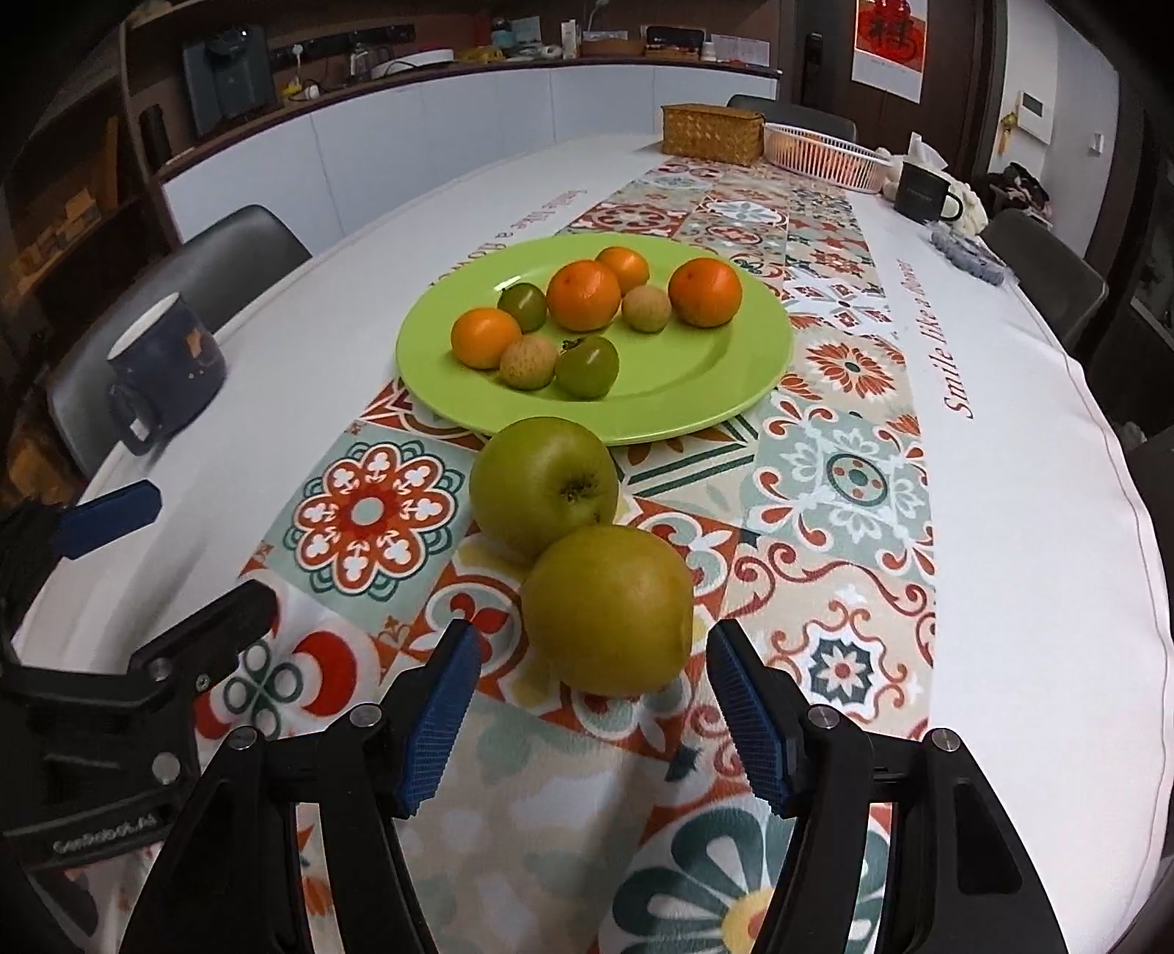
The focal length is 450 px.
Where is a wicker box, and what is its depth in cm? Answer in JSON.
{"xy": [719, 133], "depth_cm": 54.4}
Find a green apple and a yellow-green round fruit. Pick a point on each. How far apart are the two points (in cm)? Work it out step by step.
Green apple: pixel (544, 478), depth ≈ 13.5 cm
Yellow-green round fruit: pixel (609, 594), depth ≈ 10.9 cm
Gap in the image plane ≈ 3.5 cm
Depth gap = 13.5 - 10.9 = 2.6 cm
Straight-line distance = sqrt(gap in the image plane^2 + depth gap^2) = sqrt(3.5^2 + 2.6^2) = 4.4 cm
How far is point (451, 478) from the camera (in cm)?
19.2
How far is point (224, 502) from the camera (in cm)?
19.2
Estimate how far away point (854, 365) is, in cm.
23.5
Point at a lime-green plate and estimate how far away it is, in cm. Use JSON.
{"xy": [682, 379], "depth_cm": 21.6}
